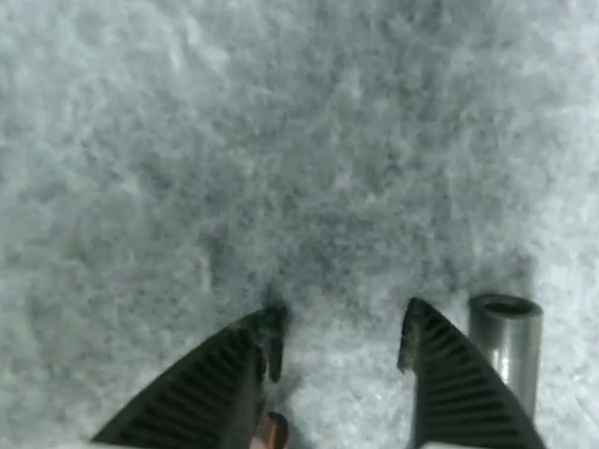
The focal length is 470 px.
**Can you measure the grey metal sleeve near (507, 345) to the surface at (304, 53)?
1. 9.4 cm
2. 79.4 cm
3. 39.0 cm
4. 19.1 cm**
1.

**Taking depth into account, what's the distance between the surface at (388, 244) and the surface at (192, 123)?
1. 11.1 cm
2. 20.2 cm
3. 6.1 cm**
3.

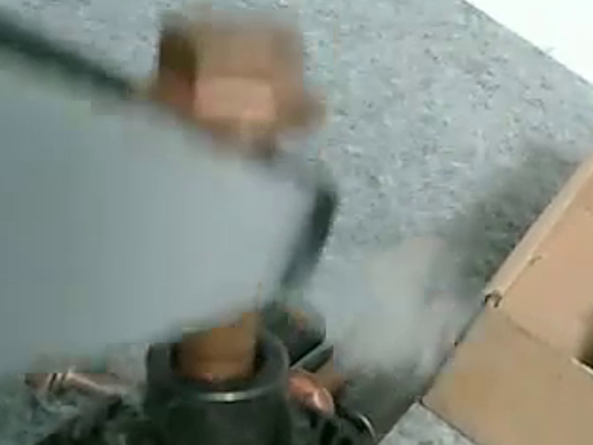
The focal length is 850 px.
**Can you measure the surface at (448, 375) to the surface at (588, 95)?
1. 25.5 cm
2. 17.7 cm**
1.

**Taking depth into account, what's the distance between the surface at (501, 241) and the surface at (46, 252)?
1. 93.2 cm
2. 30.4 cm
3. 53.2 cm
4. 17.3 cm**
2.

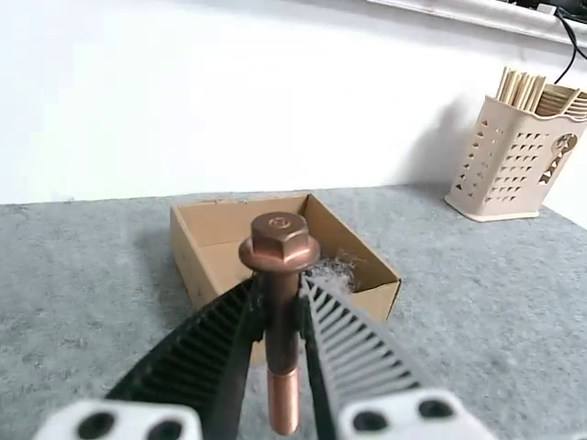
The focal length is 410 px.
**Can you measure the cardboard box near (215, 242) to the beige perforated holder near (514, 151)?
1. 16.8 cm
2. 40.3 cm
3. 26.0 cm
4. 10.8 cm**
2.

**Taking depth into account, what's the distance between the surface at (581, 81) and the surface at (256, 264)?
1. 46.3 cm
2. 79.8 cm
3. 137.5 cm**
2.

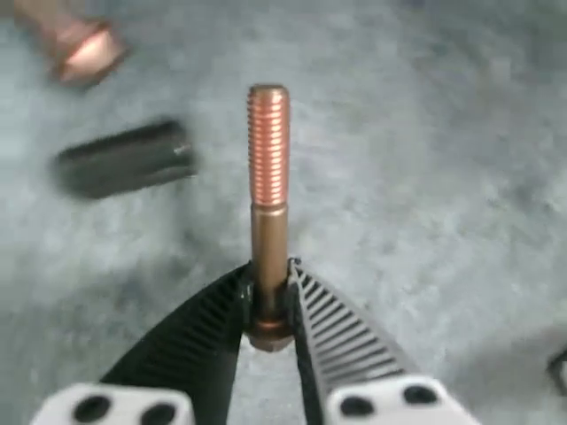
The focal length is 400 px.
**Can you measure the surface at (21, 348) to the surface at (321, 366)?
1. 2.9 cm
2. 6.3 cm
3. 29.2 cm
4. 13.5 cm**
4.

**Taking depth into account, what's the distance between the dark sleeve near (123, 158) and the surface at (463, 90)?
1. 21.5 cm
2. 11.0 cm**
2.

